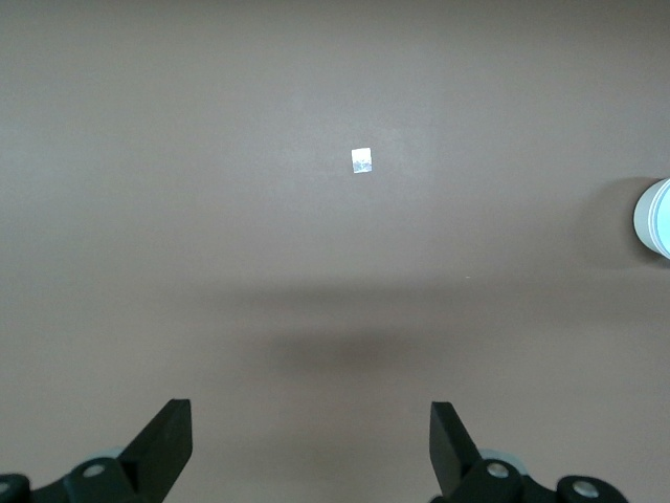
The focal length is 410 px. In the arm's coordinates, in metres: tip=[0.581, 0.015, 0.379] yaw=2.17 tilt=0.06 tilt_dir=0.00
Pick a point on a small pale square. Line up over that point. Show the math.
Small pale square: at (361, 161)
Where the gripper would land: (341, 260)
Error right in the picture ≈ 0.029 m
Error up in the picture ≈ 0.131 m
Picture right, in the arm's axes = (cos(yaw), sin(yaw)) = (cos(2.17), sin(2.17)) = (-0.564, 0.826)
Picture up, in the arm's axes = (-sin(yaw), cos(yaw)) = (-0.826, -0.564)
Move = error right × picture right + error up × picture up = 0.029 × (-0.564, 0.826) + 0.131 × (-0.826, -0.564) = (-0.125, -0.050) m
Target = tip + move = (0.581, 0.015) + (-0.125, -0.050) = (0.456, -0.035) m
Length of the move = √((-0.125)² + (-0.050)²) = 0.135 m
Lined up before the move (within 0.02 m)? 0.135 ≥ 0.02, so no
